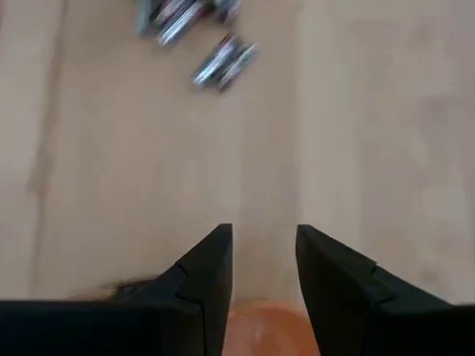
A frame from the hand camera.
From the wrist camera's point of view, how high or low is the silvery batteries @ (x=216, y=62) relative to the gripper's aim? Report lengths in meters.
0.054m up.
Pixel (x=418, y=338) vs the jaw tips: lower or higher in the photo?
In the photo, pixel (x=418, y=338) appears lower than the jaw tips.
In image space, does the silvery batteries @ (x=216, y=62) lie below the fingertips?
No.
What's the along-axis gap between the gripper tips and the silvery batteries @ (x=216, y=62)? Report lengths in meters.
About 0.169m along the axis.
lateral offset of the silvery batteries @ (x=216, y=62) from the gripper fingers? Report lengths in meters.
From here, 0.026m left.
